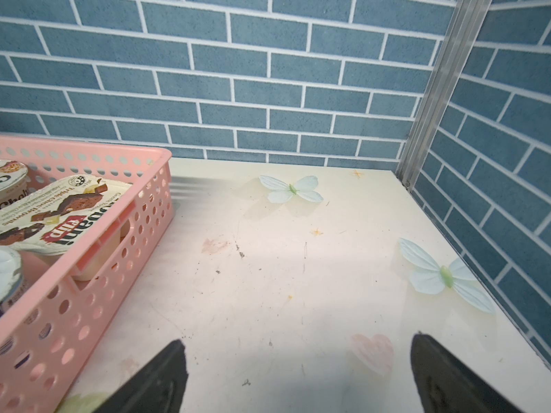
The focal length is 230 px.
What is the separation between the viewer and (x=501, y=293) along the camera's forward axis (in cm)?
28.8

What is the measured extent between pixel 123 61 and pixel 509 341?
0.623 m

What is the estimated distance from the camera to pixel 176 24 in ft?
1.231

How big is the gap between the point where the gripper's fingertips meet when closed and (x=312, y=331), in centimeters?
12.7

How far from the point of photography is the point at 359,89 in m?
0.398

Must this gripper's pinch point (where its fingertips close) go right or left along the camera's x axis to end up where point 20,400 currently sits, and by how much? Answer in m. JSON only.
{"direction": "left", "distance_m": 0.146}

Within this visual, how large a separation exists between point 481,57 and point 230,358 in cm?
49.8

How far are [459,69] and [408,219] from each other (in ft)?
0.806

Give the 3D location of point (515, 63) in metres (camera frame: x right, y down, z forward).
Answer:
(0.318, -0.176, 0.285)

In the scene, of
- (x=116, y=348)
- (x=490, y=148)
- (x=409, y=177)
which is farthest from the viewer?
(x=409, y=177)

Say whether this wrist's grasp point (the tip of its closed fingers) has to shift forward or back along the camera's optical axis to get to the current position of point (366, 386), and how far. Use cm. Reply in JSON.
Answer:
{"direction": "forward", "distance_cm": 7.9}

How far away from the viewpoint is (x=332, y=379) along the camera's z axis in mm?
176

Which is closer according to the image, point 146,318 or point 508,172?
point 146,318

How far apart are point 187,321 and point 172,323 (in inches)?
0.47

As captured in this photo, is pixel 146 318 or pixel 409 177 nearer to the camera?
pixel 146 318

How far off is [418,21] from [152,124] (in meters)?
0.478

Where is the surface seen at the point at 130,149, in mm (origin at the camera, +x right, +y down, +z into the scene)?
(-165, -61, 284)

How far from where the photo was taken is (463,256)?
350 mm

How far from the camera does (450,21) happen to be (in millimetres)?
339

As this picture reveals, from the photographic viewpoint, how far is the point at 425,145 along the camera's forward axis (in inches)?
16.96

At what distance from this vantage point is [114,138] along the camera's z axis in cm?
48.6

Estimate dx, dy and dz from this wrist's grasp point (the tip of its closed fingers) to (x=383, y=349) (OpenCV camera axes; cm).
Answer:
(8.8, 6.5, 10.3)

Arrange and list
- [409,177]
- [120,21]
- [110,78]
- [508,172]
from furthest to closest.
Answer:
[409,177] > [110,78] > [120,21] > [508,172]

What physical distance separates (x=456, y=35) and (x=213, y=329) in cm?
50.2

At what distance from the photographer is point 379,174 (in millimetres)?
465

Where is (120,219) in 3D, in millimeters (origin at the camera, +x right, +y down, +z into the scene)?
(-127, 11, 203)

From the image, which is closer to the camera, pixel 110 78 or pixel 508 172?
pixel 508 172
